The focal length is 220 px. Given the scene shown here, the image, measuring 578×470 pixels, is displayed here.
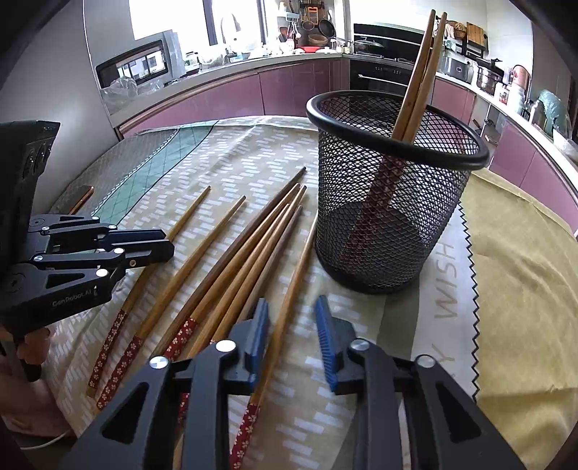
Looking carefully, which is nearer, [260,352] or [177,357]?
[260,352]

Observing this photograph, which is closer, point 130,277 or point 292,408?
point 292,408

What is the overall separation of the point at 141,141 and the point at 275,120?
11.56 inches

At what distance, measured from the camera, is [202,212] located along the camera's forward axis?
0.189 metres

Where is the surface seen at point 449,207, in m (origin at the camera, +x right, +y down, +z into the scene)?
(0.070, -0.019, 0.078)

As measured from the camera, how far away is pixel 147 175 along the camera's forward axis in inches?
9.87

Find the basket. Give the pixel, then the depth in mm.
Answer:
[390, 217], 85 mm

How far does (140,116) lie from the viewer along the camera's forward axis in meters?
0.459

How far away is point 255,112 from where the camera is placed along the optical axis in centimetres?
93.0

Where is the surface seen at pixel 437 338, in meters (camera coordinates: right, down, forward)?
(0.088, 0.053, 0.104)

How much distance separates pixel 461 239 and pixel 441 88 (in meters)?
2.187

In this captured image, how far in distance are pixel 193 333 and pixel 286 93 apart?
1.381m

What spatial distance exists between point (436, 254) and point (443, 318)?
0.051m

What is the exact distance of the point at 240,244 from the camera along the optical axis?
0.160 m

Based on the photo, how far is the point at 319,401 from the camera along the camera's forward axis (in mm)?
94

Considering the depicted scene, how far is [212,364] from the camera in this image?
0.216ft

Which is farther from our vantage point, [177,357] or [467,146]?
[177,357]

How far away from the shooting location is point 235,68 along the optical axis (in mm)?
677
